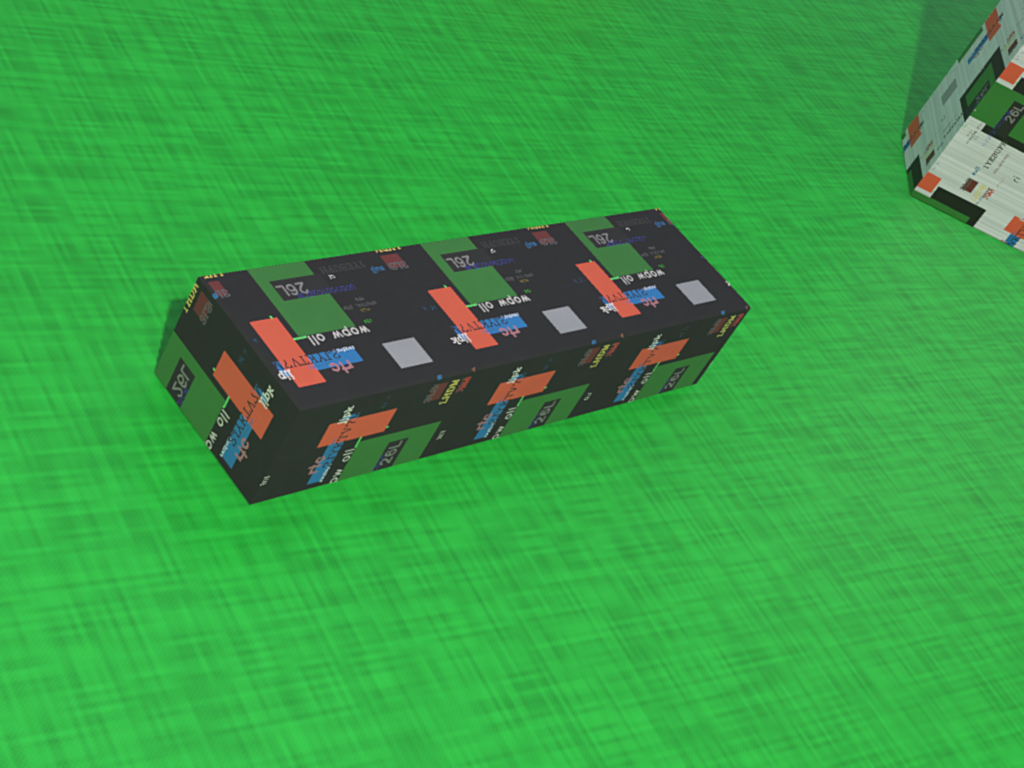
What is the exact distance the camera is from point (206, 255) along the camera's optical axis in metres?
0.515

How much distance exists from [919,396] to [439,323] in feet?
0.789

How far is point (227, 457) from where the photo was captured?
0.452 meters

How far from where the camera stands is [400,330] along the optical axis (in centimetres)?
46.9

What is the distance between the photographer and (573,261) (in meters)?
0.533

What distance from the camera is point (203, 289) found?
1.466 ft

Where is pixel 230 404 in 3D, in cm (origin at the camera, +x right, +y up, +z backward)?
(-7.2, -0.5, -44.7)

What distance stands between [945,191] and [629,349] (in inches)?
11.60

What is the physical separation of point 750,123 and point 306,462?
1.188ft

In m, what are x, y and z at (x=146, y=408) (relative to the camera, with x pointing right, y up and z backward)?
(-0.096, -0.006, -0.458)

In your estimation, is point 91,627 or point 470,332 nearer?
point 91,627

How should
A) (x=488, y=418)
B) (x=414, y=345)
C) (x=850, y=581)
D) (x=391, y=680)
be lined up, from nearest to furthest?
(x=391, y=680) < (x=414, y=345) < (x=488, y=418) < (x=850, y=581)

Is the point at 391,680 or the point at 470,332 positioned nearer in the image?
the point at 391,680

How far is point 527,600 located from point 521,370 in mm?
65

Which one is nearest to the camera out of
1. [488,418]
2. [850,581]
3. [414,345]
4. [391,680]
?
[391,680]

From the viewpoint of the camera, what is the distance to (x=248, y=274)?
45.6 cm

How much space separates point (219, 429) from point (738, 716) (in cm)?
16.1

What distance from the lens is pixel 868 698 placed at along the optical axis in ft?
1.663

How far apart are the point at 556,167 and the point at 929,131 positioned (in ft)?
0.717

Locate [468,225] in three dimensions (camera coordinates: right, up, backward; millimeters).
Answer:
(-15, 54, -591)

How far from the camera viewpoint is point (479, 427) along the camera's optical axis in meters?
0.501

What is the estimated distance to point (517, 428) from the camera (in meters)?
0.518
